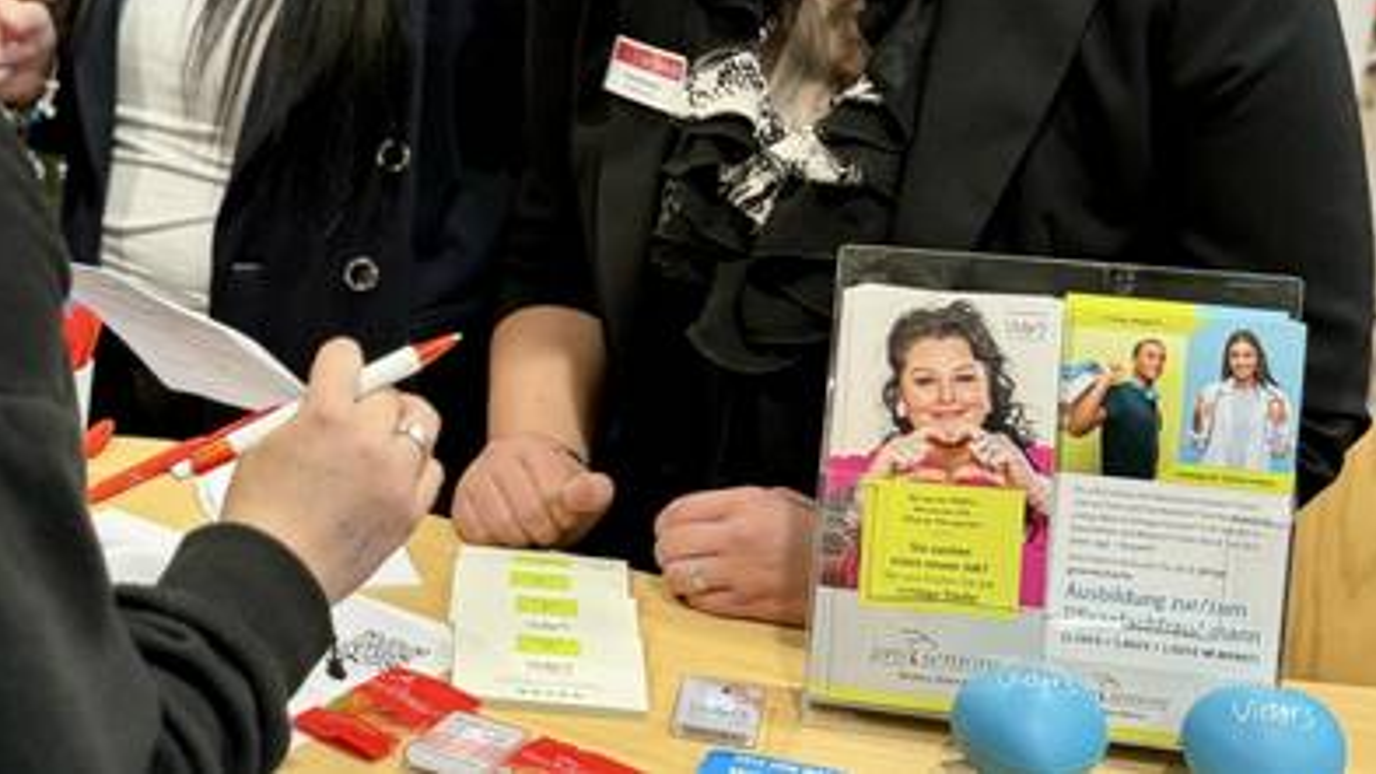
Q1. In this image, is the brochure display stand over 70 cm away from the camera? Write 1 for yes and 0 for no.
A1. 1

Q2. between the spot at (915, 302) and the spot at (463, 99) which is further from camera
A2. The spot at (463, 99) is the farther one.

Q3. Looking at this photo, what's the depth of the black jacket seen at (1031, 61)? (in cm)
A3. That's 133 cm.

Q4. how far away is the spot at (1041, 225) from the camera in this shot
(in cm)
A4. 134 cm or so.

Q5. Q: distance between the brochure display stand seen at (1055, 481) and the spot at (463, 99)? (in cm)
A5. About 59 cm apart.

